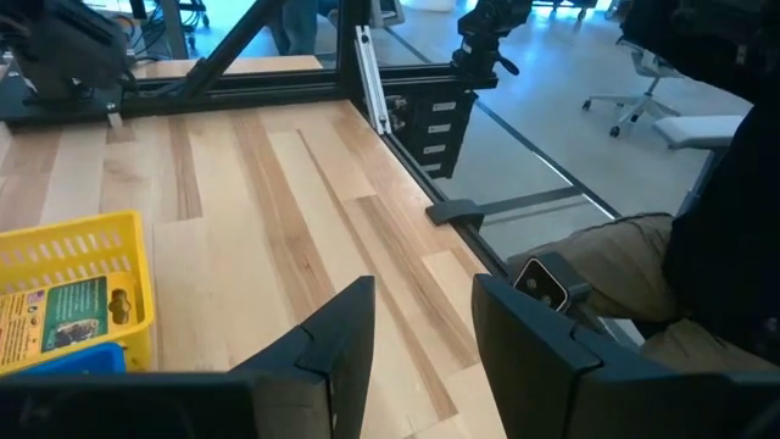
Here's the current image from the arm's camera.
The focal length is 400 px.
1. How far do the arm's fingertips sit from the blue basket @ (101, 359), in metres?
Around 0.203 m
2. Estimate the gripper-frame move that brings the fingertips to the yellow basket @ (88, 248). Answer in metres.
0.235 m left, then 0.060 m down, then 0.167 m forward
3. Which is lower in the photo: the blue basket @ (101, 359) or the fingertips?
The blue basket @ (101, 359)
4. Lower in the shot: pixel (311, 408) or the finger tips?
Pixel (311, 408)
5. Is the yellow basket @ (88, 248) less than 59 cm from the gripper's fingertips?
Yep
